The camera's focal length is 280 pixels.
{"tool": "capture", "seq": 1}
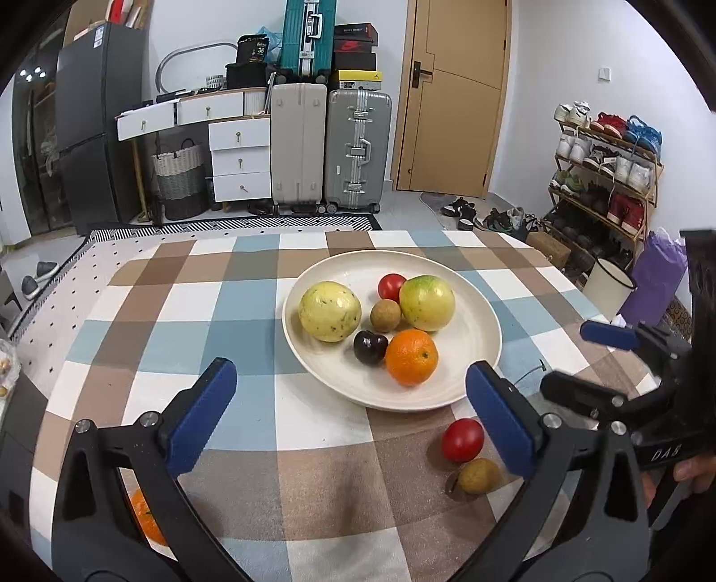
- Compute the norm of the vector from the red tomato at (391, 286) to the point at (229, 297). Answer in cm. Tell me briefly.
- Roughly 20.1 cm.
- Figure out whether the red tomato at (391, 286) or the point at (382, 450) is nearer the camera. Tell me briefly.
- Closer: the point at (382, 450)
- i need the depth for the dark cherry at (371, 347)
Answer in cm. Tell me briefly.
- It's roughly 24.7 cm from the lens.
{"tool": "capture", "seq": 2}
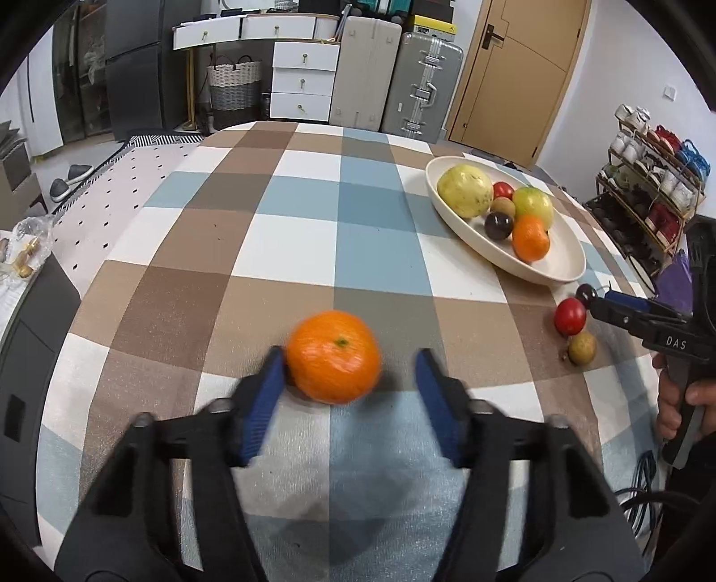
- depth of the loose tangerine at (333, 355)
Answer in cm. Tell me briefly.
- Roughly 11.6 cm.
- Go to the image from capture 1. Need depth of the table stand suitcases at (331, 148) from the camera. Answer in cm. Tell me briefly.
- 164.3 cm, roughly.
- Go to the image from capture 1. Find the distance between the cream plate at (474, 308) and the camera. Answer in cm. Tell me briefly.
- About 31.3 cm from the camera.
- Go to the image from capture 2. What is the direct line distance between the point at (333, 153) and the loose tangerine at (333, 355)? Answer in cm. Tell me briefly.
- My estimate is 31.3 cm.
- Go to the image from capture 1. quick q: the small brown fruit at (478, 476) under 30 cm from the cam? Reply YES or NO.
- YES
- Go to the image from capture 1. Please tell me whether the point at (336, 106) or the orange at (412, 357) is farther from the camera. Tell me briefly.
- That would be the point at (336, 106).
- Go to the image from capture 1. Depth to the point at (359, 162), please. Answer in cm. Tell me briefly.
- 171.5 cm.
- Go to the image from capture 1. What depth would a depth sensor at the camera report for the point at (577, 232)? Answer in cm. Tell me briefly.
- 136.6 cm, roughly.
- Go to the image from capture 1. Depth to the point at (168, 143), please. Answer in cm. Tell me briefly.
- Its depth is about 155.4 cm.
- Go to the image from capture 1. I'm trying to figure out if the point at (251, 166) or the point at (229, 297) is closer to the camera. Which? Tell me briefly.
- The point at (229, 297) is closest.
